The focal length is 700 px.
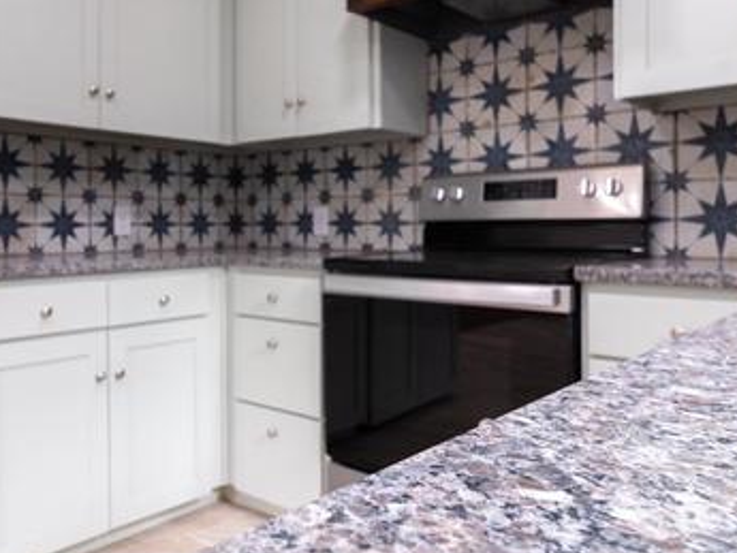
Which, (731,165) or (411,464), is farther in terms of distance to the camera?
(731,165)

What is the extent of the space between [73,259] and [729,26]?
6.43 feet

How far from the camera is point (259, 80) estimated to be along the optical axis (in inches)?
98.6

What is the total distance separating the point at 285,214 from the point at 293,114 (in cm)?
56

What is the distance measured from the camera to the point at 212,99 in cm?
253

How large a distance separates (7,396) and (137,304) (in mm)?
464

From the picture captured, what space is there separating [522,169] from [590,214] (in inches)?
11.0

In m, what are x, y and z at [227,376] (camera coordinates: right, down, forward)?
(-0.50, 0.35, 2.40)

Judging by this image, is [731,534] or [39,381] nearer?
[731,534]

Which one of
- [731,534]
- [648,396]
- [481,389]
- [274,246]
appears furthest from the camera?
[274,246]

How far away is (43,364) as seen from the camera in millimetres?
1841

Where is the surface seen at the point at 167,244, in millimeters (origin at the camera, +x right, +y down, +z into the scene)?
(-822, -131, 2757)

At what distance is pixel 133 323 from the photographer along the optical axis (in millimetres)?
2074

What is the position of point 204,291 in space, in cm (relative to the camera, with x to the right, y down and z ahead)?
(-56, 5, 231)

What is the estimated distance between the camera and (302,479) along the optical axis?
224 cm

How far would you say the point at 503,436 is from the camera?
0.47 metres

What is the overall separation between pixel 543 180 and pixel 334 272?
71 centimetres

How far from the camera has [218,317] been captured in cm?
238

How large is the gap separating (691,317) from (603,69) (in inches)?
36.2

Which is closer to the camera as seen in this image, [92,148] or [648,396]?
[648,396]

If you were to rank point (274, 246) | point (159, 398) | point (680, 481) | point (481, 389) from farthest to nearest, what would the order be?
point (274, 246) → point (159, 398) → point (481, 389) → point (680, 481)

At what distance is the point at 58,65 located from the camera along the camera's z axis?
79.7 inches

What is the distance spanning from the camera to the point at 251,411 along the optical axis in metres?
2.36
